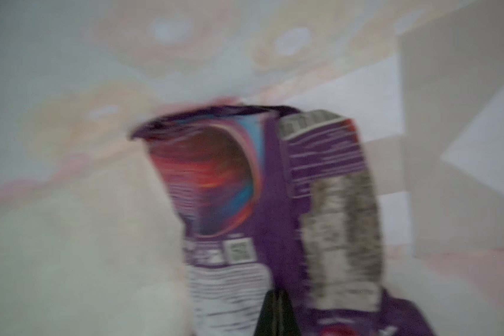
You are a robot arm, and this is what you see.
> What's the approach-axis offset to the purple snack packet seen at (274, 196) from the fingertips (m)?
It's 0.019 m.
